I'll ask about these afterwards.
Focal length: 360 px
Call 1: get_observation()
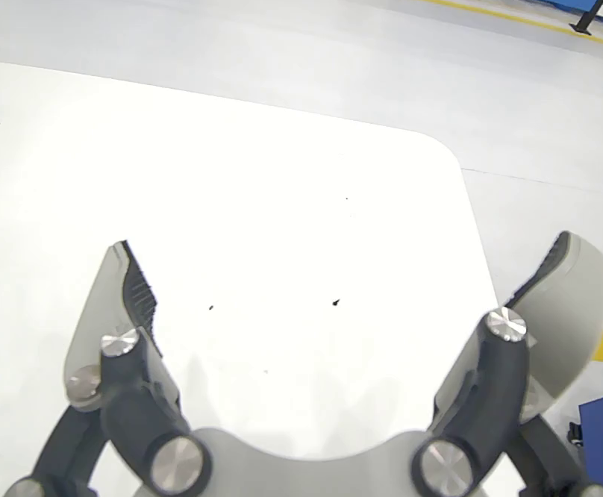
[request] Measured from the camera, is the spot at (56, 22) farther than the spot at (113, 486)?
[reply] yes
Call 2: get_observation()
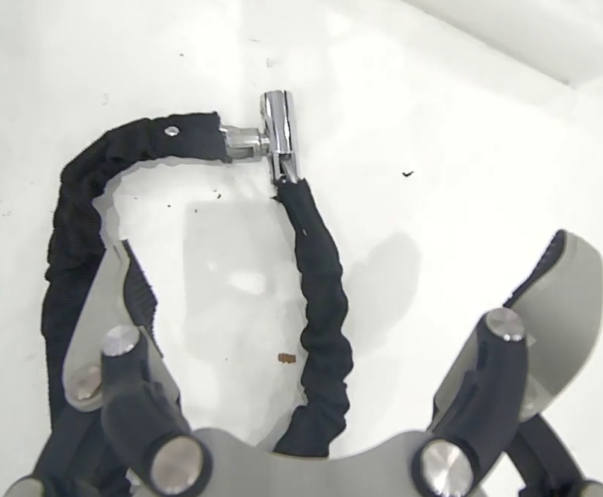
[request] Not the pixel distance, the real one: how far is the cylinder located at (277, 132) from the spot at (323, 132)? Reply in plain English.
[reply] The segment joining the cylinder located at (277, 132) and the spot at (323, 132) has a length of 3.2 cm.
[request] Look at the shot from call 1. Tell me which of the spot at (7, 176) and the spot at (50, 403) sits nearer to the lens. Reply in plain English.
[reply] Looking at the spot at (7, 176) and the spot at (50, 403), what sits nearer the lens is the spot at (50, 403).
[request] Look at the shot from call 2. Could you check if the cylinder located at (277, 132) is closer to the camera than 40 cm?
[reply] yes
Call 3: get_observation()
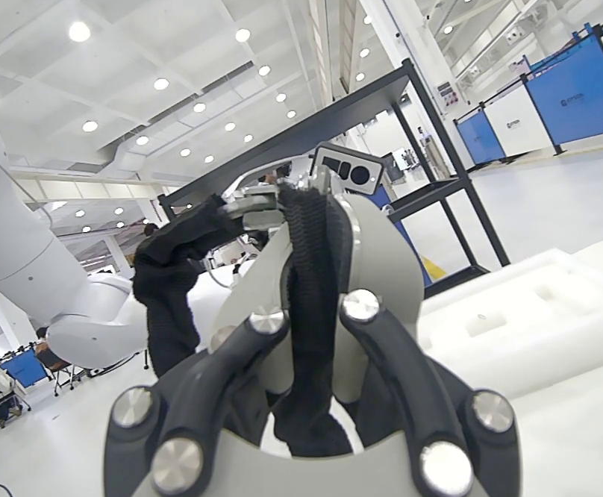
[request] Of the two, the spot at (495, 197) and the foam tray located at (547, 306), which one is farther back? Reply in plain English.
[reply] From the camera's viewpoint, the farther of the spot at (495, 197) and the foam tray located at (547, 306) is the spot at (495, 197).
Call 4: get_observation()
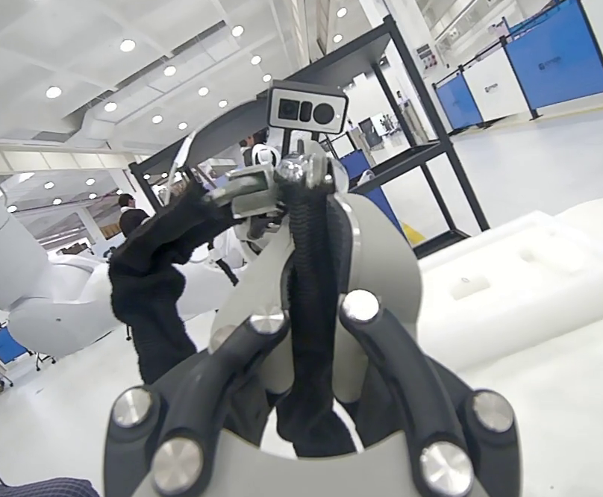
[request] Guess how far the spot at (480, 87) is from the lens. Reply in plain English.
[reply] From where the picture was taken, the spot at (480, 87) is about 407.5 cm away.
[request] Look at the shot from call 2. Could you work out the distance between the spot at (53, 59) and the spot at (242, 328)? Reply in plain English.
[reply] The spot at (53, 59) and the spot at (242, 328) sit about 18.0 cm from each other.
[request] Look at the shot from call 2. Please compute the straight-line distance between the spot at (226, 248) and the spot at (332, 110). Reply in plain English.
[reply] distance from the spot at (226, 248) to the spot at (332, 110) is roughly 10.3 cm
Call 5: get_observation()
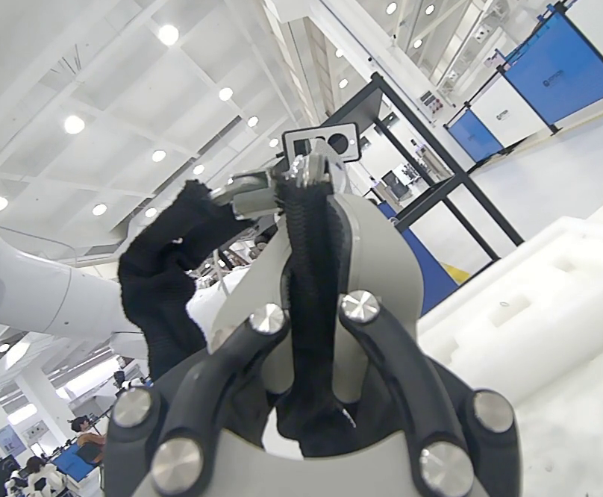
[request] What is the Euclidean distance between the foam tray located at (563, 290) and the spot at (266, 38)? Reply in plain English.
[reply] The distance from the foam tray located at (563, 290) to the spot at (266, 38) is 626.9 cm.
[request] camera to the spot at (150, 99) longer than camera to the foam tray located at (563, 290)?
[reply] yes
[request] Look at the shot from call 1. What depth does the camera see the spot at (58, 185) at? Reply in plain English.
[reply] The picture puts the spot at (58, 185) at a depth of 31.4 cm.
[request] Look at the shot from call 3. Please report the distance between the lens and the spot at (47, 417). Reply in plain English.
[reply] Measured from the camera, the spot at (47, 417) is 361.0 cm away.
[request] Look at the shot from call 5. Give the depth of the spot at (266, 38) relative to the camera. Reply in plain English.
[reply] The distance between the lens and the spot at (266, 38) is 551.7 cm.
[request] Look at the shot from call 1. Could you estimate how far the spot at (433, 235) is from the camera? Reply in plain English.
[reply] The estimated depth of the spot at (433, 235) from the camera is 32.7 cm.
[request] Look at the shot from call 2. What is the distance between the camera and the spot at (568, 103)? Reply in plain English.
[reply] The distance from the camera to the spot at (568, 103) comes out to 22.6 cm.
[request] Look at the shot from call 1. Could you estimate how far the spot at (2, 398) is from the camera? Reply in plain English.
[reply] The distance from the camera to the spot at (2, 398) comes out to 21.8 cm.
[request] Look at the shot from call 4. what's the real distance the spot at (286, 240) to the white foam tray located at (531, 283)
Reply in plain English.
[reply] As the crow flies, the spot at (286, 240) to the white foam tray located at (531, 283) is 34.1 cm.
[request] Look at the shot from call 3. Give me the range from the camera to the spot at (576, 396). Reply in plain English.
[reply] The distance from the camera to the spot at (576, 396) comes out to 29.9 cm.
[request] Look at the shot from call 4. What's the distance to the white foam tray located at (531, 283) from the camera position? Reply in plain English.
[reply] In camera coordinates, the white foam tray located at (531, 283) has a depth of 35.2 cm.
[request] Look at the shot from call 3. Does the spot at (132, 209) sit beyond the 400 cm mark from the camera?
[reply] yes
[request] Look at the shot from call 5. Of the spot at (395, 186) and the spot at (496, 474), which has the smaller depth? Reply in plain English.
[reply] Measured from the camera, the closer of the spot at (395, 186) and the spot at (496, 474) is the spot at (496, 474).
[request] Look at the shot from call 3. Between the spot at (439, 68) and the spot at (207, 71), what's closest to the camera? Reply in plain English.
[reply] Of the spot at (207, 71) and the spot at (439, 68), the one nearer the lens is the spot at (439, 68).
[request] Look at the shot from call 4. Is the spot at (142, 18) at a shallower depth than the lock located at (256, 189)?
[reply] no
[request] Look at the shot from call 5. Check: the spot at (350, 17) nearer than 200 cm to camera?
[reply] no
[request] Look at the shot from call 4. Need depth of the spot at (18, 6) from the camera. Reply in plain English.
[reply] The estimated depth of the spot at (18, 6) from the camera is 410.5 cm.
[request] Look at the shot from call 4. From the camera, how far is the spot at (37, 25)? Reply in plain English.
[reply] The spot at (37, 25) lies at roughly 447.8 cm from the camera.
